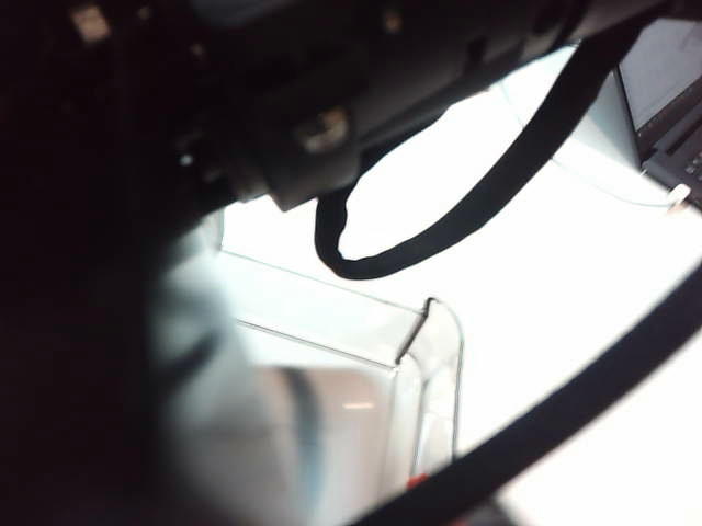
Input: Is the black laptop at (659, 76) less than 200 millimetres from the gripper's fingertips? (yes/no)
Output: No.
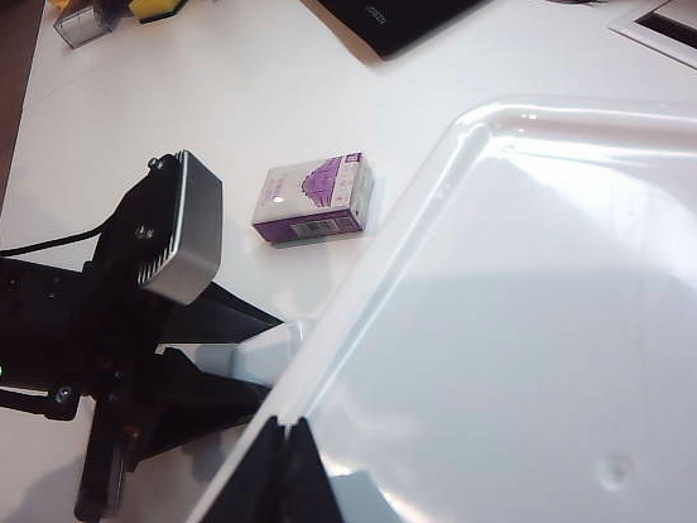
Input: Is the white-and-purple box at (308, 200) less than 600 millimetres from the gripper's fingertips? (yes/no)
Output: Yes.
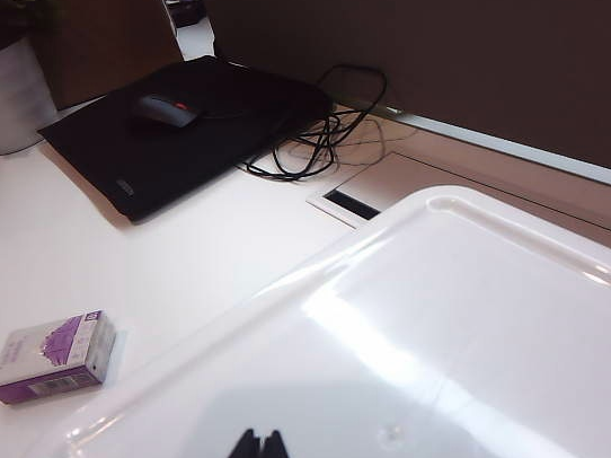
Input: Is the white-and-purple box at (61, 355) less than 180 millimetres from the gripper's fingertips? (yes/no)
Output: No.
